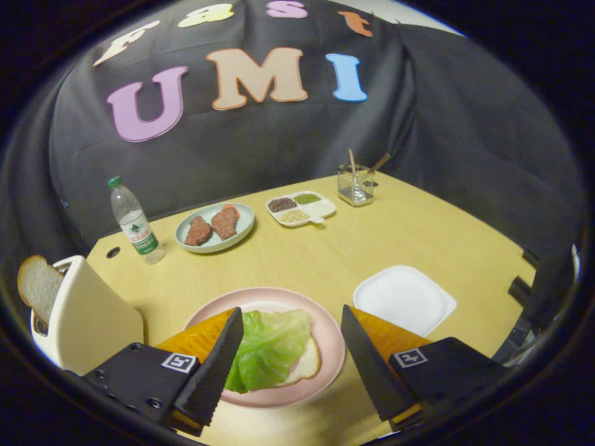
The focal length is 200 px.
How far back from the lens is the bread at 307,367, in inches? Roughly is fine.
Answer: approx. 7 in
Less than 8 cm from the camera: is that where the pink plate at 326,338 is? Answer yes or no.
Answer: no
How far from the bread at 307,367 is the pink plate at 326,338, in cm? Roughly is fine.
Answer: approx. 5 cm
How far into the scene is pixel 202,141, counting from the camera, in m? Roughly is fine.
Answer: approx. 0.62 m
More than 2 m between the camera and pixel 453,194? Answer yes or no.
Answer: no
